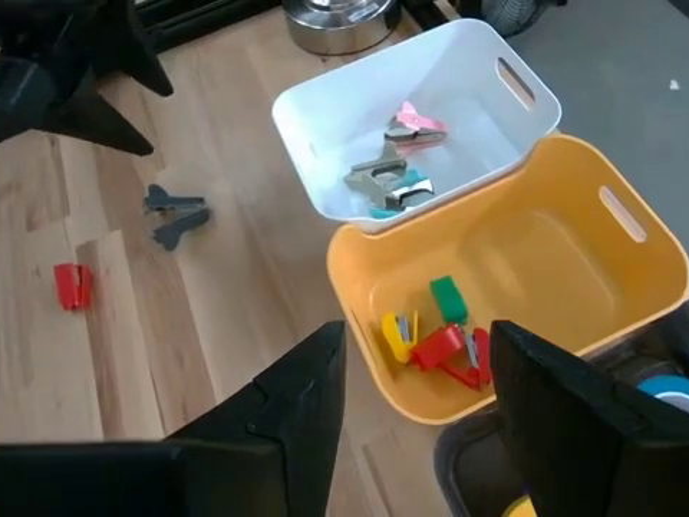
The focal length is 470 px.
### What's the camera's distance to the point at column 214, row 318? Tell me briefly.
393 mm.

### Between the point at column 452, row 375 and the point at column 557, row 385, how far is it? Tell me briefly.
roughly 266 mm

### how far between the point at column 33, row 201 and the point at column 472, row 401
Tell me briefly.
Best guess: 462 mm.

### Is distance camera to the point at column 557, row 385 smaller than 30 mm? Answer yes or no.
no

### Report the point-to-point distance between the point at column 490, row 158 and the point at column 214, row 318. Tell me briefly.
The distance is about 277 mm.

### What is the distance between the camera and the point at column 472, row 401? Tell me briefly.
315 mm, roughly.

